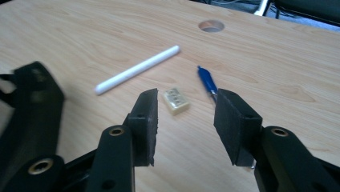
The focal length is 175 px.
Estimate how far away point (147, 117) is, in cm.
7.4
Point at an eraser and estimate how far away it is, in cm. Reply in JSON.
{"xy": [176, 101], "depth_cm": 20.7}
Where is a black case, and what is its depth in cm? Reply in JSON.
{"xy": [28, 120], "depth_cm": 14.1}
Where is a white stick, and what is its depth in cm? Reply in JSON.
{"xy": [138, 70], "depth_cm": 25.4}
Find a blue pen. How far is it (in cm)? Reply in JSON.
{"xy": [208, 80], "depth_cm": 22.9}
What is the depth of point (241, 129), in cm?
7.4
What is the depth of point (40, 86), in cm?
16.9
